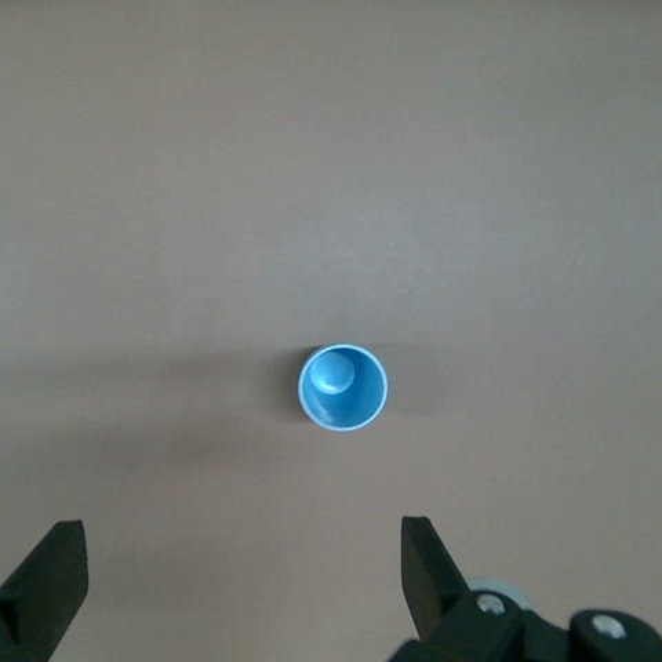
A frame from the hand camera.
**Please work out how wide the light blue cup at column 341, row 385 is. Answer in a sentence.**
The real-world width of the light blue cup at column 341, row 385 is close to 3.5 in.

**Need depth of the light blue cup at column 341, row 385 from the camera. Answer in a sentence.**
The depth of the light blue cup at column 341, row 385 is 22.8 in.

